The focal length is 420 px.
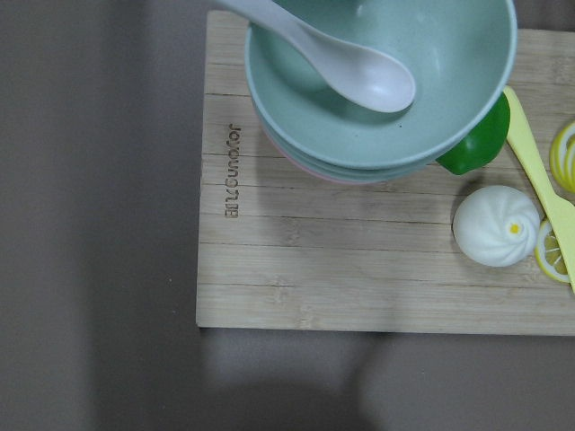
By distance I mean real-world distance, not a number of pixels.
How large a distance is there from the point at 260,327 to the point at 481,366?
0.182 meters

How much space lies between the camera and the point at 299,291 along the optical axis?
0.322 meters

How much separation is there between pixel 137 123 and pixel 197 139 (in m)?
0.048

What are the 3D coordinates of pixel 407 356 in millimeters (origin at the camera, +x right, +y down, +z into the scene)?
(96, 114, 334)

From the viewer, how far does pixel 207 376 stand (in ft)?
1.083

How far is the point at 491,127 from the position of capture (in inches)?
10.88

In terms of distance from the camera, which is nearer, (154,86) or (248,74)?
(248,74)

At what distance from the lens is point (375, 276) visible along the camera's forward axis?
32.4cm

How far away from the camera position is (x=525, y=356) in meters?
0.337

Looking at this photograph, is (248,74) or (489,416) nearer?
(248,74)

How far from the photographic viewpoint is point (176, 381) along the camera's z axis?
1.081 ft

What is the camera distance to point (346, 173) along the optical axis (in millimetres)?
227

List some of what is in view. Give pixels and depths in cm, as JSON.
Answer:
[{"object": "wooden board", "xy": [359, 270], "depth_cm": 32.4}]

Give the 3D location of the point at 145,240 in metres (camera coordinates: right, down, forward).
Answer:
(-0.113, 0.020, 0.326)

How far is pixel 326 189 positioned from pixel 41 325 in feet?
0.811

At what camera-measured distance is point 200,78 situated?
32.4 cm

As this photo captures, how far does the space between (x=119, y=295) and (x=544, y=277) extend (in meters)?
0.337
